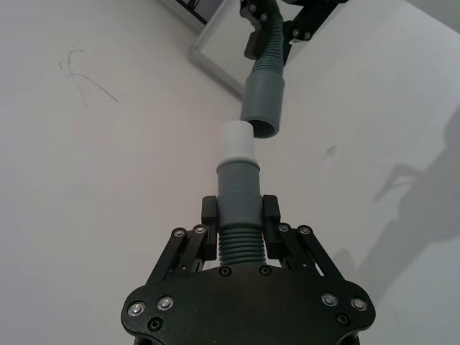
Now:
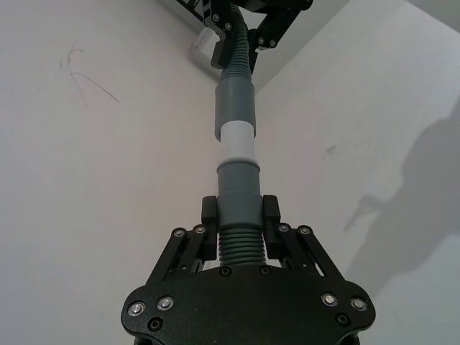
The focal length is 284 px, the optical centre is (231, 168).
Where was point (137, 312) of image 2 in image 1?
on the gripper
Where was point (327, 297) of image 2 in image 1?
on the gripper
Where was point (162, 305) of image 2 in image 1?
on the gripper
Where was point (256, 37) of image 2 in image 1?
moved
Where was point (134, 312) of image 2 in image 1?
on the gripper
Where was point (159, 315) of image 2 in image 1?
on the gripper
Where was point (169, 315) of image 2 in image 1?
on the gripper
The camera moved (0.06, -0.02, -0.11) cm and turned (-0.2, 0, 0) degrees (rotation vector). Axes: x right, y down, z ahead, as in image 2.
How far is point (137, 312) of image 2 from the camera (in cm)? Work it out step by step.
In image 1: it moves with the camera, so can't triangulate
Estimated depth ≈ 9.4 cm
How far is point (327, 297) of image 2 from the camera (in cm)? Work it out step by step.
In image 1: it moves with the camera, so can't triangulate
Estimated depth ≈ 9.6 cm
